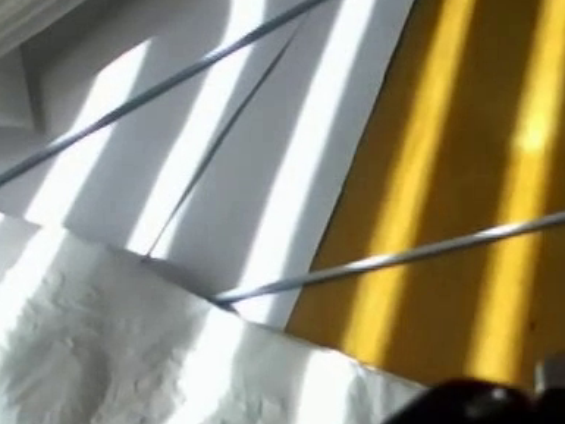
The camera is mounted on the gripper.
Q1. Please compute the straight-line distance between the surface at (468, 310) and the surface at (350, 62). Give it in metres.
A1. 0.084 metres.

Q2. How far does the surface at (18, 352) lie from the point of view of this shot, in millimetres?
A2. 246 millimetres.

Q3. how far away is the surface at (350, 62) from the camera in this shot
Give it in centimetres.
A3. 29.1 centimetres.

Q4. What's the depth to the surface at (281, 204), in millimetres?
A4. 267 millimetres.

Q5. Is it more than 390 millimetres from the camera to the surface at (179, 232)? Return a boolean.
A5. False

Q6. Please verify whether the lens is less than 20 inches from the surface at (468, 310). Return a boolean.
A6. True

